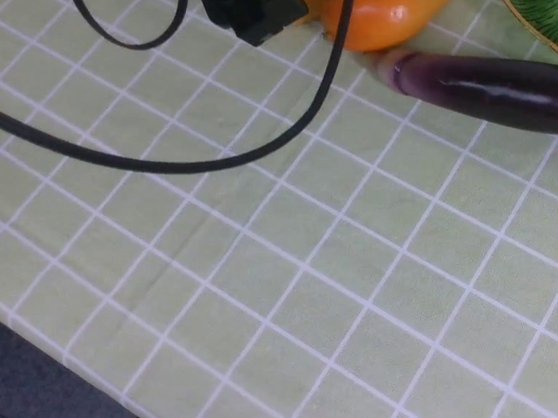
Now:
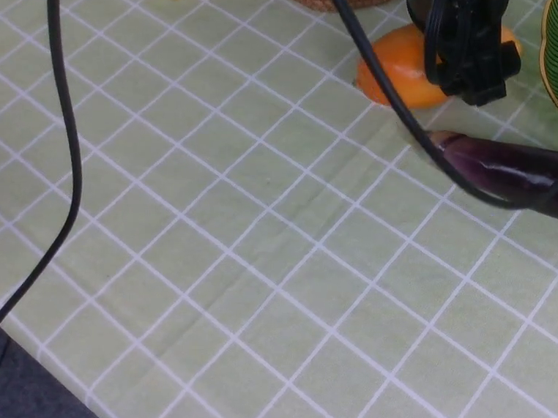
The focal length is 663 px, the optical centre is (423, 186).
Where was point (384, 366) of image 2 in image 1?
[361, 295]
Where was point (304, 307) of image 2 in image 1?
[273, 246]
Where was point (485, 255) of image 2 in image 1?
[452, 174]
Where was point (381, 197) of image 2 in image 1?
[340, 126]
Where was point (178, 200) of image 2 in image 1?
[130, 150]
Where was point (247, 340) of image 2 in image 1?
[219, 284]
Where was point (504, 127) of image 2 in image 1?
[461, 40]
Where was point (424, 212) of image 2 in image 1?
[386, 137]
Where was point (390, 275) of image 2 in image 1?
[358, 205]
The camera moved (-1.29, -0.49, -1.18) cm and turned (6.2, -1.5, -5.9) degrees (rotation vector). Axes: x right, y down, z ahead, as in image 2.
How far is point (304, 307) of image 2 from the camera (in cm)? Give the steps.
In image 1: (273, 246)
Lens distortion: small
With the camera's turn undone = (273, 246) rotated by (-6.2, 1.5, 5.9) degrees = (280, 304)
Shift in x = 280 - 304 = -24 px
Pixels from centre = 280 - 423 = -143 px
Depth = (focal length * move right - pixels from centre * move ahead) / shift = (663 * (-1.29) - (-143) * (-1.18)) / (-24) = (-855.27 - 168.74) / (-24) = -1024.01 / (-24) = 42.7 cm
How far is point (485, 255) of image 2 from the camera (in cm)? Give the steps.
In image 1: (452, 174)
Lens distortion: small
With the camera's turn undone = (452, 174) rotated by (-6.2, 1.5, 5.9) degrees = (467, 250)
Shift in x = 467 - 485 = -18 px
Pixels from centre = 467 - 423 = 44 px
Depth = (focal length * move right - pixels from centre * move ahead) / shift = (663 * (-1.29) - 44 * (-1.18)) / (-18) = (-855.27 - (-51.92)) / (-18) = -803.35 / (-18) = 44.6 cm
